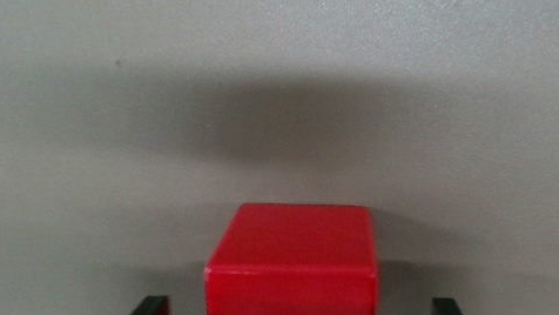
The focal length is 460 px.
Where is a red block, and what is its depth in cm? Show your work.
Pixel: (291, 269)
Edges: (207, 306), (375, 306)
Span in pixels = 375 - 207 = 168 px
True span ≈ 4.8 cm
Distance = focal length × true span / span in pixels = 460 × 4.8 / 168 = 13.1 cm
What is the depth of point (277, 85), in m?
0.163
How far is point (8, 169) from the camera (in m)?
0.170
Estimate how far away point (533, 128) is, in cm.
16.5
